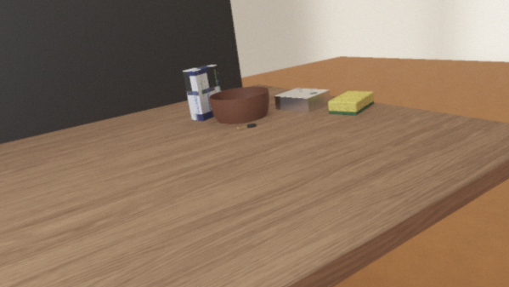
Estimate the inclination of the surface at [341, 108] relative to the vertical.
Approximately 1 deg

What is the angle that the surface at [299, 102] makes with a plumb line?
Approximately 1 deg

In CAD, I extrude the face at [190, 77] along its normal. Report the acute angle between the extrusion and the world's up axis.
Approximately 89 deg

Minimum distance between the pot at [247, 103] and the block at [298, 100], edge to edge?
Approximately 17 millimeters

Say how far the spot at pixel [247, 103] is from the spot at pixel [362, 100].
Approximately 225 millimeters

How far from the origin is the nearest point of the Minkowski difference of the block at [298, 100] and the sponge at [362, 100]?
Approximately 35 millimeters

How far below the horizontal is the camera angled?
Approximately 18 deg

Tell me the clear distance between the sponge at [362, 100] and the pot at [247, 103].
Approximately 126 millimeters

